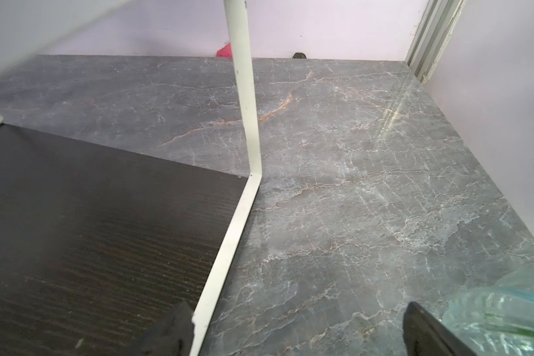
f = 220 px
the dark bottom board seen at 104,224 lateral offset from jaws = Left 16 centimeters.
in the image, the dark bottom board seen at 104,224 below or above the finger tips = Above.
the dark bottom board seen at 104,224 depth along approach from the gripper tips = 9 centimeters.
